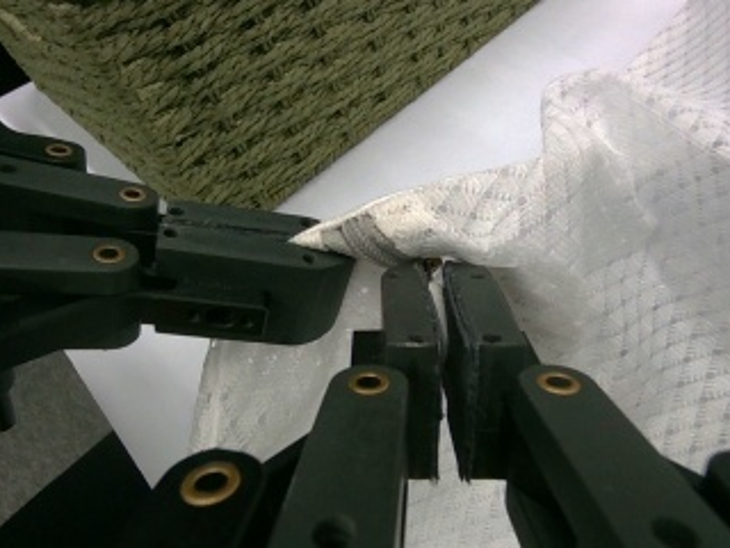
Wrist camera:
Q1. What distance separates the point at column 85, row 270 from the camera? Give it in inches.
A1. ~3.3 inches

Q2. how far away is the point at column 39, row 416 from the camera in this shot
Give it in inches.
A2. ~38.9 inches

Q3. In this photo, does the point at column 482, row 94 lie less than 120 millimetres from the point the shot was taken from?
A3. nope

